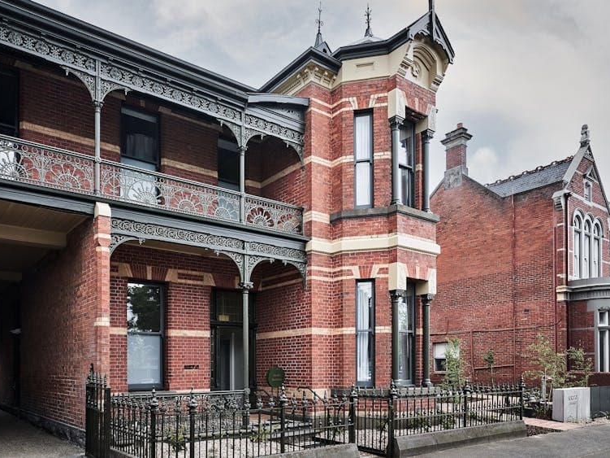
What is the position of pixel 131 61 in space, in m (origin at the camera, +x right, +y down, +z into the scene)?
(-3.40, -3.28, 10.82)

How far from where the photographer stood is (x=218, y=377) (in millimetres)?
13858

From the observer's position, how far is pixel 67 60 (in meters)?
10.1

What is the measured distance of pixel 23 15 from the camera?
9.42m

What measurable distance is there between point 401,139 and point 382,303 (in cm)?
420

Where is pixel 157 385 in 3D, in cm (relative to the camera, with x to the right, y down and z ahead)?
(-330, 350, 1245)

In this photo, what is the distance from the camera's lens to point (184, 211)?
11458mm

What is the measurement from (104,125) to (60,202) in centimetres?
303

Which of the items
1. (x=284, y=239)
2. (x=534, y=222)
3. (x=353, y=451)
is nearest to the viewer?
(x=353, y=451)

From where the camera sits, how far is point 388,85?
13650mm

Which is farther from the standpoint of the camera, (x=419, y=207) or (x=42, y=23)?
(x=419, y=207)

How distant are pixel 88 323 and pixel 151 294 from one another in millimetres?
2776

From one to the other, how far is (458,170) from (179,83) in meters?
15.6

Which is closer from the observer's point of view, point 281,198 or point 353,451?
point 353,451

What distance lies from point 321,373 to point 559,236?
11.9 meters

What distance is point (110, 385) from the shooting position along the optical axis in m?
11.5

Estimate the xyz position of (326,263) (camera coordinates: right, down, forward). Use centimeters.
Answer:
(53, 85, 1370)

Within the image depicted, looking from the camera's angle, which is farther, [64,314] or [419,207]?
[419,207]

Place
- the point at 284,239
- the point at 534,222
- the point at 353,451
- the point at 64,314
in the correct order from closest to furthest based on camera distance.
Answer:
the point at 353,451 → the point at 64,314 → the point at 284,239 → the point at 534,222

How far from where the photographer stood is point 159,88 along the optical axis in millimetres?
11310

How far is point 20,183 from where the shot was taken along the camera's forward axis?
9.18m

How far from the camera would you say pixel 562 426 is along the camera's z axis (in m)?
13.8

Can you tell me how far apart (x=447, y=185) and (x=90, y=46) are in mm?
17518
